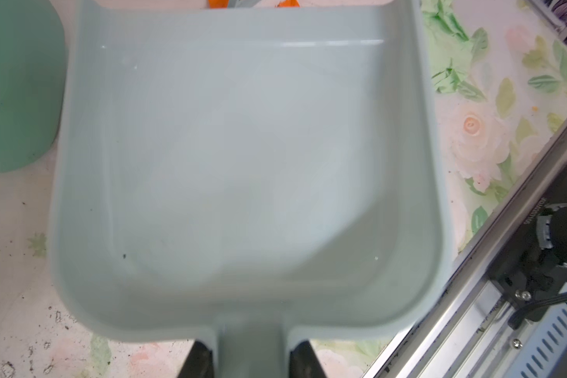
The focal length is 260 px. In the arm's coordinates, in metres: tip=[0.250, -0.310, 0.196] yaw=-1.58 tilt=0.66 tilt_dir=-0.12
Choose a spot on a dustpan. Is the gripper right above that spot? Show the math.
Dustpan: pixel (243, 161)
Spot straight below the gripper: (250, 326)
Error right in the image ≈ -0.003 m
Error up in the image ≈ 0.059 m
Image right, in the arm's axes = (cos(yaw), sin(yaw)) = (cos(-1.58), sin(-1.58)) = (-0.009, -1.000)
Image up, in the arm's axes = (-sin(yaw), cos(yaw)) = (1.000, -0.009)
Move = error right × image right + error up × image up = -0.003 × (-0.009, -1.000) + 0.059 × (1.000, -0.009) = (0.059, 0.002) m
Target = tip + move = (0.250, -0.310) + (0.059, 0.002) = (0.309, -0.308) m
Length of the move = √(0.059² + 0.002²) = 0.059 m
Lined up (within 0.02 m)? 0.059 ≥ 0.02, so no
